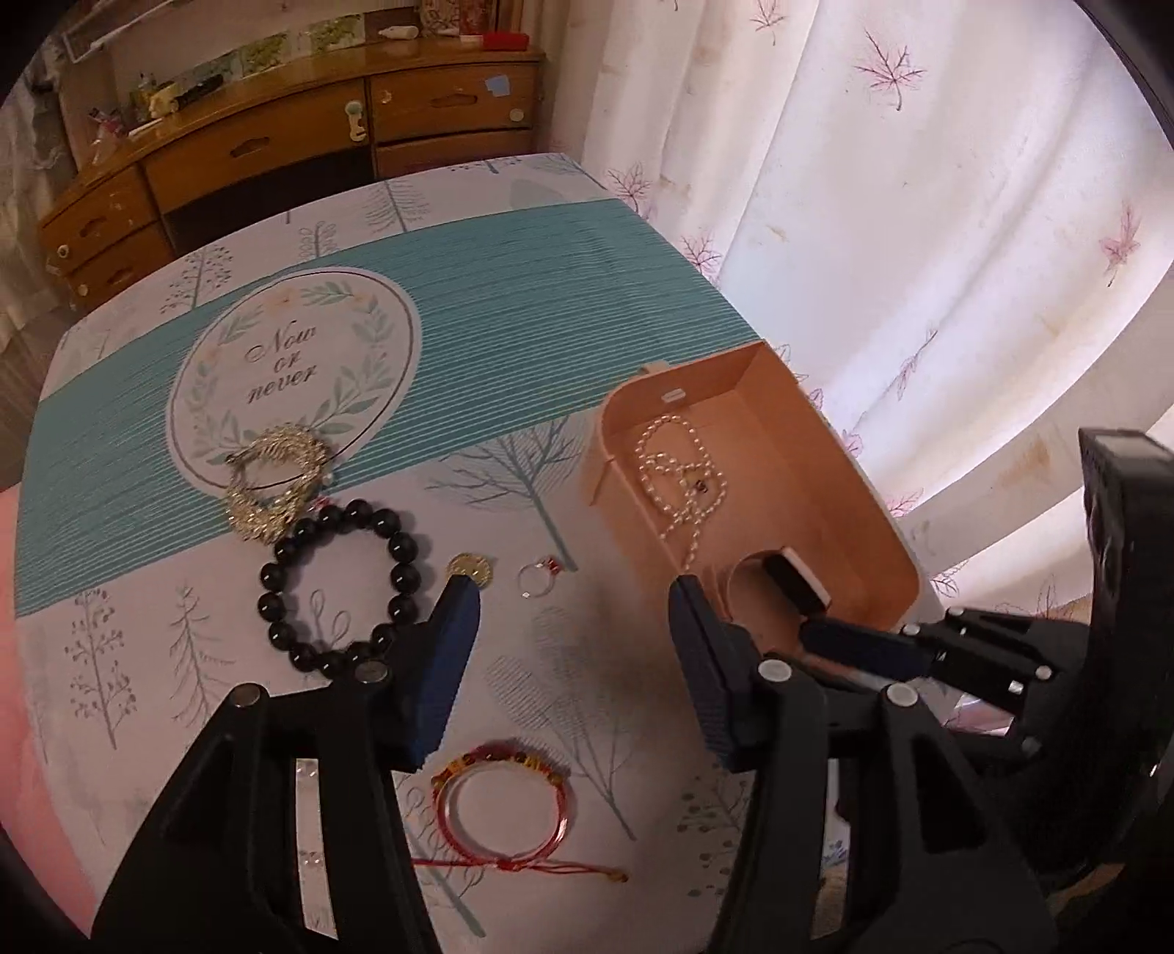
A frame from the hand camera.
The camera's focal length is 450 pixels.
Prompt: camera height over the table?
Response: Approximately 9 in

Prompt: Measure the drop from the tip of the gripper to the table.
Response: Approximately 3 in

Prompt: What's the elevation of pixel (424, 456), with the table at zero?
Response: Approximately 0 in

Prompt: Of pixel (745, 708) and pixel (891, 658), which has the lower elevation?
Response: Pixel (891, 658)

